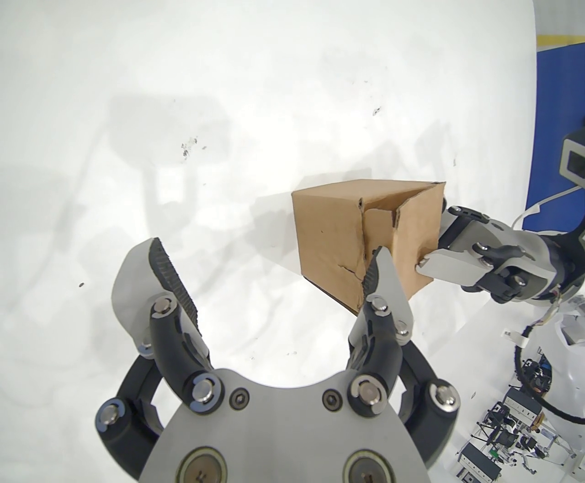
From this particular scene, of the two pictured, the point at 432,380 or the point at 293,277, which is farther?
the point at 293,277

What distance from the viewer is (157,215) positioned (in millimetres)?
146

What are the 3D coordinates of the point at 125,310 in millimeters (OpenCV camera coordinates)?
(-55, 22, 74)

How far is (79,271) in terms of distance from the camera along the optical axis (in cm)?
13.4

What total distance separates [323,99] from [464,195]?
10.76 inches

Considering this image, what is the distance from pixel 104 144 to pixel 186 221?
0.065 meters

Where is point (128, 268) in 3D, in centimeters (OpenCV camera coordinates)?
(-6.1, 0.8, 8.4)

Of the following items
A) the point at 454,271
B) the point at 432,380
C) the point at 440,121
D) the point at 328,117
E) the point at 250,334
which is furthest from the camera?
the point at 440,121

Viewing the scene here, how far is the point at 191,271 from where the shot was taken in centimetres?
16.7

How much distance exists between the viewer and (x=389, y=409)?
56mm

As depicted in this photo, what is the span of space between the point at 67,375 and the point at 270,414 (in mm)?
186

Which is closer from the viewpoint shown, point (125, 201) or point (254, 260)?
point (125, 201)

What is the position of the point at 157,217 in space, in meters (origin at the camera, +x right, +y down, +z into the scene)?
(-0.087, -0.020, 0.147)

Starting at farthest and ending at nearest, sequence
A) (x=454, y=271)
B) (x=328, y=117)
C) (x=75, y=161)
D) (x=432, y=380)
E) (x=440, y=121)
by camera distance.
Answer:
(x=440, y=121) → (x=328, y=117) → (x=454, y=271) → (x=75, y=161) → (x=432, y=380)

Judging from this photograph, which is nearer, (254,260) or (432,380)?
(432,380)

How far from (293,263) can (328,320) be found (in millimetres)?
93

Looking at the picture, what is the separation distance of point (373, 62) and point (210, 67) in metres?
0.146

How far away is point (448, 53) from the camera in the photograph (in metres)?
0.225

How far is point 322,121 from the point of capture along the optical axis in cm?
18.2

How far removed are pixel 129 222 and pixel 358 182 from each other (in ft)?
0.596

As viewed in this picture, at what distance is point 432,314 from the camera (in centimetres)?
36.8

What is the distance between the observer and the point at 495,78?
0.277 meters

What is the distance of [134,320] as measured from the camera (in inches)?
2.86
